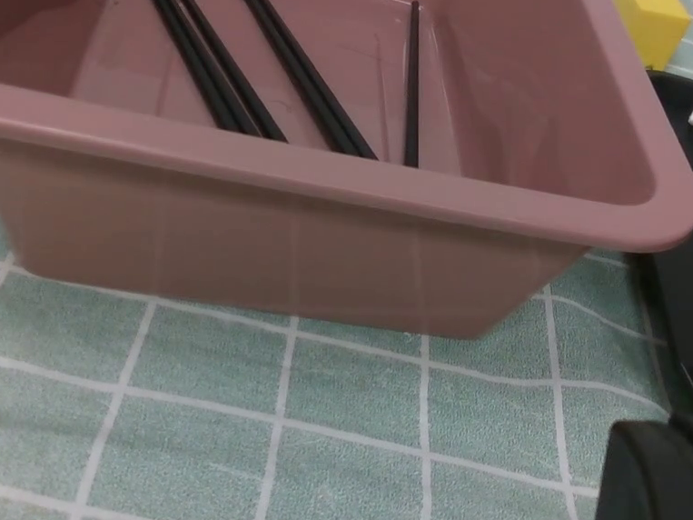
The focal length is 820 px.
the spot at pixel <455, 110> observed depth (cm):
40.2
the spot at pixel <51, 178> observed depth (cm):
21.7
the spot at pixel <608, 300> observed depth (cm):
33.3
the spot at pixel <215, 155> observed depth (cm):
19.6
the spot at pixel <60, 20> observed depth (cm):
32.8
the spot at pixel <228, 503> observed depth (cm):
22.8
